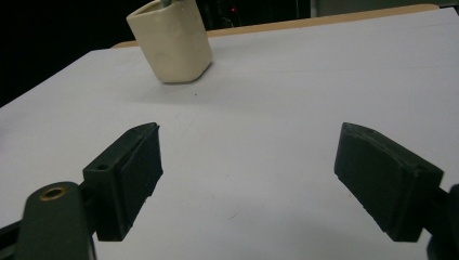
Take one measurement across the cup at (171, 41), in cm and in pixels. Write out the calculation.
Real span ≈ 9.4 cm
Opposite edges: (144, 54), (203, 27)
Span in the image = √((203 - 144)² + (54 - 27)²) = 65 px
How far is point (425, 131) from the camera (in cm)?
18.8
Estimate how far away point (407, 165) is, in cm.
6.6
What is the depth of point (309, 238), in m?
0.15
